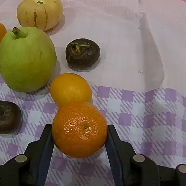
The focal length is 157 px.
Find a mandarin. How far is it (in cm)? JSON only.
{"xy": [79, 129], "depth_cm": 9.6}
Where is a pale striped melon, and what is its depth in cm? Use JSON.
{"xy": [39, 11], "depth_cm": 17.5}
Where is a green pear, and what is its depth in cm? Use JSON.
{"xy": [27, 58], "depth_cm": 12.5}
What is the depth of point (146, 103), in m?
0.15
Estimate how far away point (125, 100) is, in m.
0.15
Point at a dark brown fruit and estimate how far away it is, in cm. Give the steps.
Location: (82, 54)
Edge pixels: (65, 56), (100, 50)
Size in the image = √((100 - 65)² + (56 - 50)²) = 36 px
Real size ≈ 3.9 cm
Distance from the camera = focal length · real size / size in the image = 157 · 3.9 / 36 = 17.0 cm
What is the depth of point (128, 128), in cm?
14.0
